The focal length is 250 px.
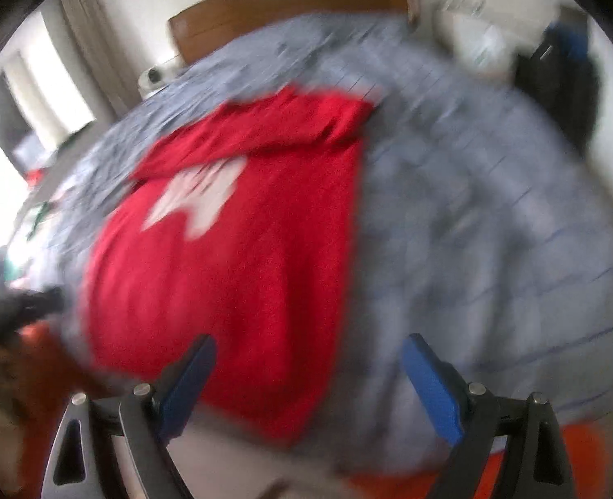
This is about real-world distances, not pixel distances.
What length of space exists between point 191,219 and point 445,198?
0.237 metres

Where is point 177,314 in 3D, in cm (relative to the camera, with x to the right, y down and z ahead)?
(-10.4, 5.1, 18.1)

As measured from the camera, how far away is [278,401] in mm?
134

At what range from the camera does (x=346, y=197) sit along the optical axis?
0.669 feet

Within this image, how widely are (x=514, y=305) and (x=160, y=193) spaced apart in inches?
14.90

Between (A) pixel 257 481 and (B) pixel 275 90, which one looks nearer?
(A) pixel 257 481

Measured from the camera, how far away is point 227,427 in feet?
0.430

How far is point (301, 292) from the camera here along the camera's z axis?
0.562 ft

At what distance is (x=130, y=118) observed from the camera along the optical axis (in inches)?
29.31

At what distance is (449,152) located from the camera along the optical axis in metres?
0.236

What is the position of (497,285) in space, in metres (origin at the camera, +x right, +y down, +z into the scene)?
(0.136, 0.023, 0.141)

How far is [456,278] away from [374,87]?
1.172ft

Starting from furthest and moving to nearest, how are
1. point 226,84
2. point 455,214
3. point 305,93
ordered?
point 226,84 > point 305,93 > point 455,214

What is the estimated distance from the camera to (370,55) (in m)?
0.513

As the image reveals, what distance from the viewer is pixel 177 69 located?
4.795 feet

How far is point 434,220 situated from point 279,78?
18.93 inches

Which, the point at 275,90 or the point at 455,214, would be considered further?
the point at 275,90
